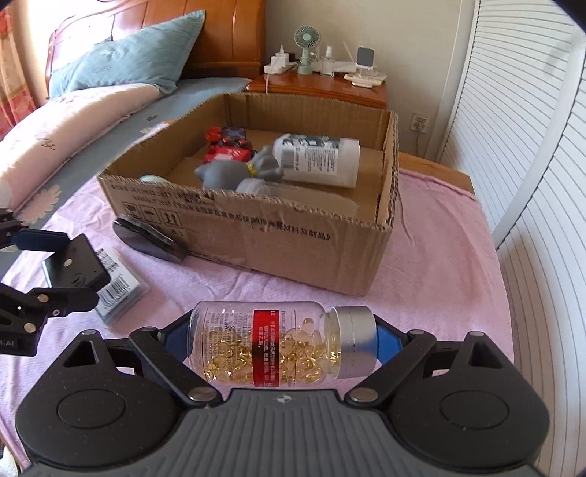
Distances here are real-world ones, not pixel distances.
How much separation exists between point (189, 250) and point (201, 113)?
0.208 metres

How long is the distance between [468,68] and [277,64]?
79.1cm

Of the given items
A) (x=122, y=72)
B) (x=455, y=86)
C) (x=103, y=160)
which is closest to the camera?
(x=103, y=160)

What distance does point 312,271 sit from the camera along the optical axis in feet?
0.650

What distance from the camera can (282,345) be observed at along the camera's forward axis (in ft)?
0.349

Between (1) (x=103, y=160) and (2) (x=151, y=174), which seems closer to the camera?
(2) (x=151, y=174)

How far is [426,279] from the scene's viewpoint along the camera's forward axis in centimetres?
22.3

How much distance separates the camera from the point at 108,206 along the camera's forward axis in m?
0.292

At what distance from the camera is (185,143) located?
1.031 ft

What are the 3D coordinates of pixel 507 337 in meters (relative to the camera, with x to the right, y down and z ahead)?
(0.202, 0.078, 0.177)

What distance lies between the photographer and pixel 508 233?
0.438 metres

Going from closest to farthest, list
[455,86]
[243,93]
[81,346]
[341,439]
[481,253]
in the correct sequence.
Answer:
[341,439] → [81,346] → [481,253] → [243,93] → [455,86]

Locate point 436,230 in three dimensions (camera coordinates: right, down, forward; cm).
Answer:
(16.5, -2.3, 26.4)

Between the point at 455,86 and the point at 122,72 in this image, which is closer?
the point at 122,72

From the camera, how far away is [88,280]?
151mm

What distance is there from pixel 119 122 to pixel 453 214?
0.906 meters

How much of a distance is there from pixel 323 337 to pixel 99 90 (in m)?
1.120

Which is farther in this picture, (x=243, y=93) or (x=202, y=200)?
(x=243, y=93)

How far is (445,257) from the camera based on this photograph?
239mm

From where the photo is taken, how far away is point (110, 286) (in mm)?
205

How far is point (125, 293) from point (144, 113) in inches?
30.67

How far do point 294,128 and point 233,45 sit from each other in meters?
0.840

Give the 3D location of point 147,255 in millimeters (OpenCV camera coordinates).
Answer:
(-131, 3, 240)
